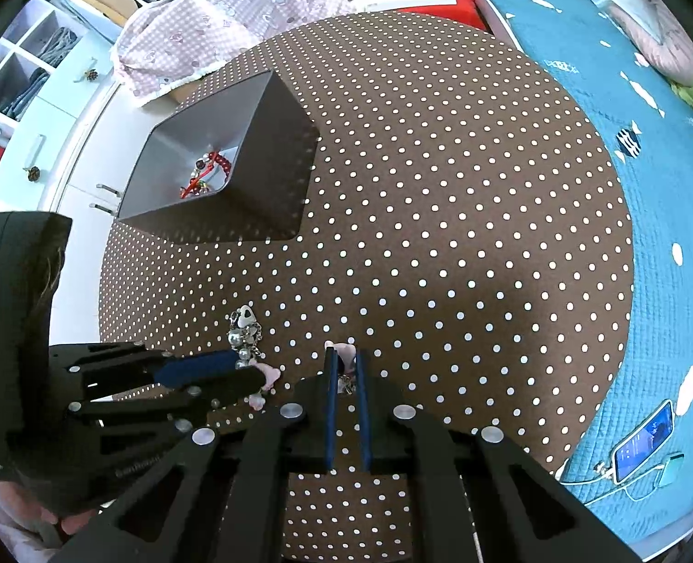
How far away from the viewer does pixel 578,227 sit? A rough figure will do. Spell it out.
Eleven centimetres.
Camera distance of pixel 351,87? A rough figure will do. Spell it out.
Nineteen centimetres.
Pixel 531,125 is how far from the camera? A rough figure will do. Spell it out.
Thirteen centimetres.
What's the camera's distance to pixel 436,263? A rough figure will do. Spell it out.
Fourteen centimetres.
